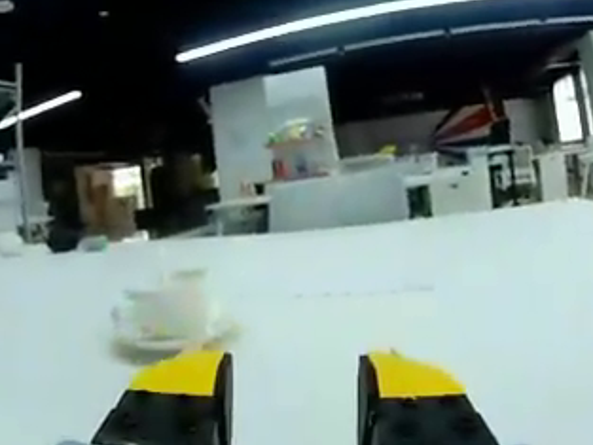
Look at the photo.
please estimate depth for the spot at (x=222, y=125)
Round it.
I'd say 528 cm.
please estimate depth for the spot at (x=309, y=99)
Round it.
I'd say 416 cm.
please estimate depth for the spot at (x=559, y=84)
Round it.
I'd say 449 cm.
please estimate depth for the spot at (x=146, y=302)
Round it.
I'd say 37 cm.
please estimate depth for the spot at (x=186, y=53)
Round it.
I'd say 420 cm.
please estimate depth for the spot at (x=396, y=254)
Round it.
I'd say 71 cm.
